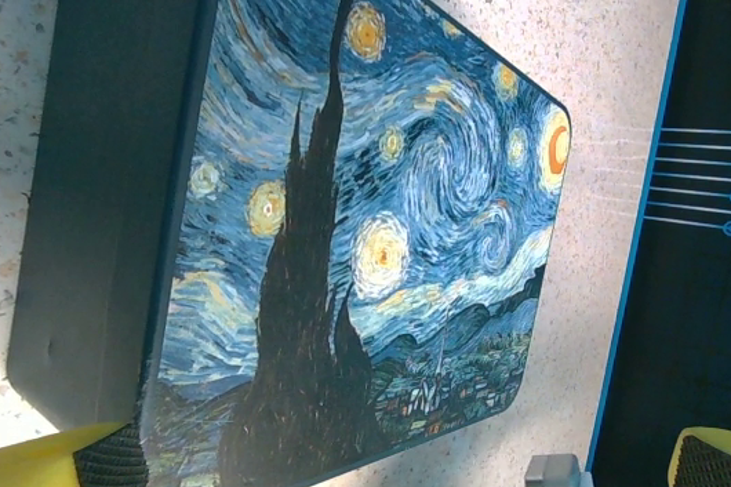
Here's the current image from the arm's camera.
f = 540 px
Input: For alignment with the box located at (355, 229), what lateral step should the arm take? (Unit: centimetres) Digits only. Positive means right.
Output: -1.2
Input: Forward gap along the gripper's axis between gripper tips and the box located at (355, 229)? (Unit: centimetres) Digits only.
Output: 5.3
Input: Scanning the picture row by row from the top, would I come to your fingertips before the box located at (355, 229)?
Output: no
